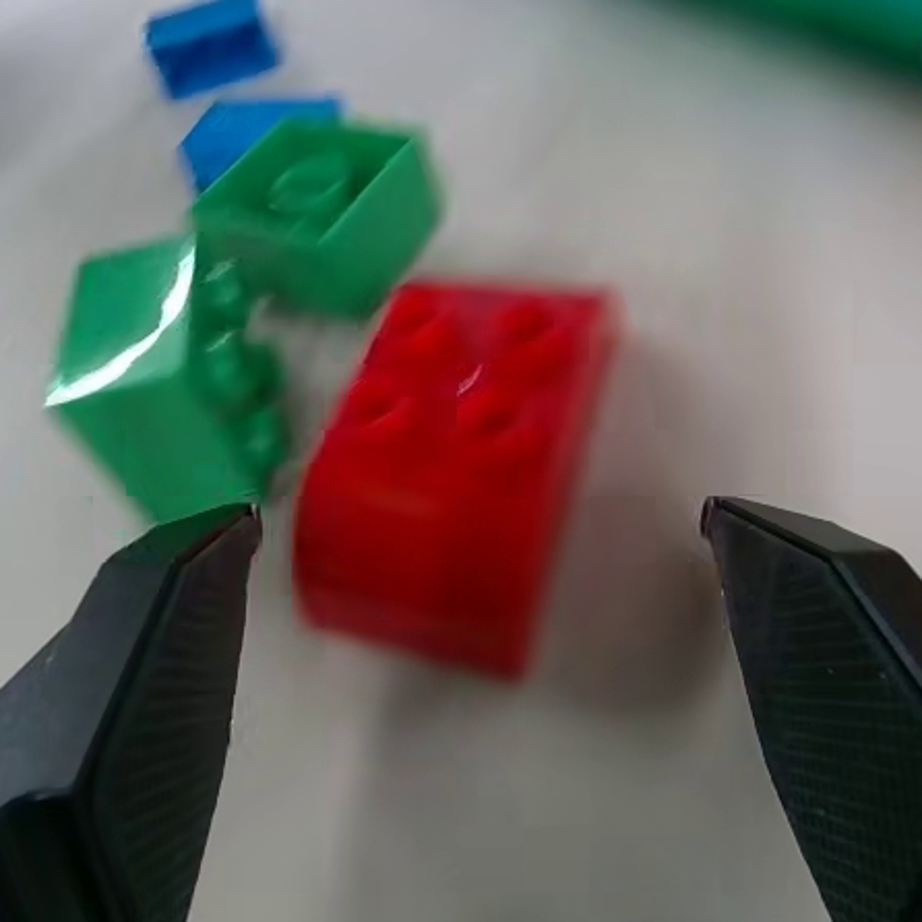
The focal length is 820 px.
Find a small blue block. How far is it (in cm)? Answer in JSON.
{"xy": [205, 44], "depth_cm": 22.0}
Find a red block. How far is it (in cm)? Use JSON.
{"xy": [441, 478], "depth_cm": 9.9}
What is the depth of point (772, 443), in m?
0.12
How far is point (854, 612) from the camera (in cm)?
6.9
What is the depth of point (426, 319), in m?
0.12
